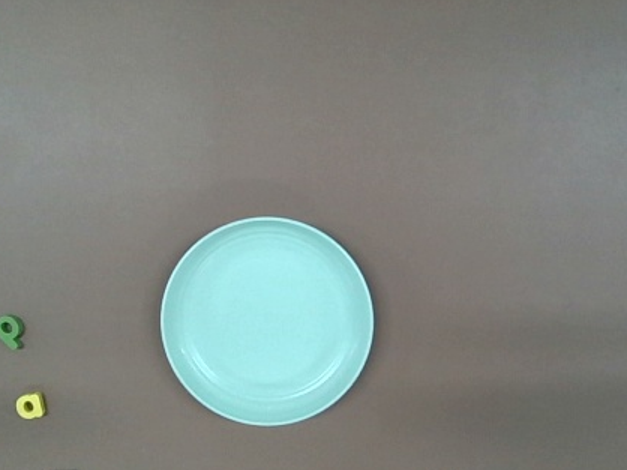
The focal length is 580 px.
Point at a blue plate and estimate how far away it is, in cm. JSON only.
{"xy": [267, 304], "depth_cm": 56.1}
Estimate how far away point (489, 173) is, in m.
0.54
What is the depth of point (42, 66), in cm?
54.0
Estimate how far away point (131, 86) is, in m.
0.54
